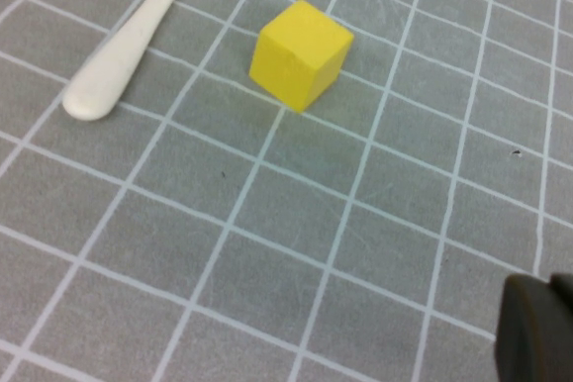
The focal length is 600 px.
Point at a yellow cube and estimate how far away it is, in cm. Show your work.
Position in the image: (302, 47)
Edges: (270, 92), (327, 15)
Size in pixels = sqrt((327 - 270)^2 + (92 - 15)^2) = 96 px
Physical size: about 4.8 cm
Distance = focal length * physical size / size in pixels = 600 * 4.8 / 96 = 30.0 cm
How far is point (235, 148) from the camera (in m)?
0.291
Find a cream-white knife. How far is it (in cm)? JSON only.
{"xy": [95, 89], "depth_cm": 27.9}
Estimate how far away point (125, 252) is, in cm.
25.0
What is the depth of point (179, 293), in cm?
24.6
